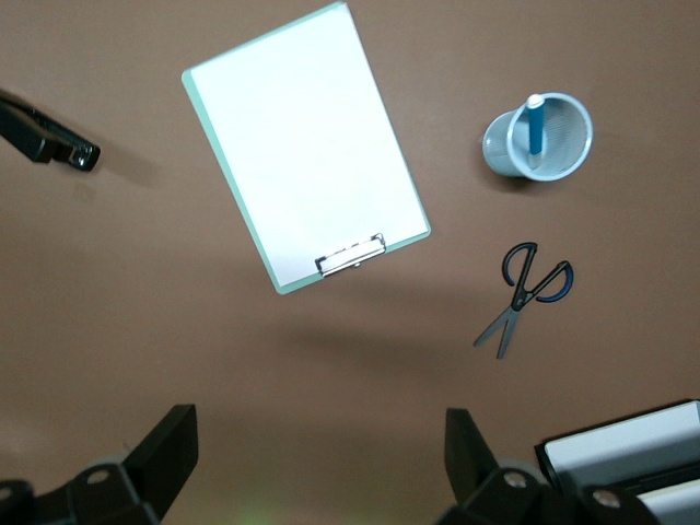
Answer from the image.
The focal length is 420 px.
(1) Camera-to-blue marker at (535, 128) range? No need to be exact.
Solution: 0.46 meters from the camera.
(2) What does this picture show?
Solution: It shows office supplies, including a clipboard, scissors and a cup holding a marker, laid out on a brown surface in front of a robot gripper.
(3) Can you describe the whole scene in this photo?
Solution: A brown surface holds a clipboard with blank white paper, a pair of open scissors, and a light mesh cup with a blue and white marker in it. A black object that looks like a stapler pokes in at the left, and a black and white object is partly visible at the lower right. Two dark gripper fingers reach in from the bottom edge.
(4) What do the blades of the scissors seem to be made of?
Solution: Metal
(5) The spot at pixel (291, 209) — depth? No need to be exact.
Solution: It's about 0.55 meters away.
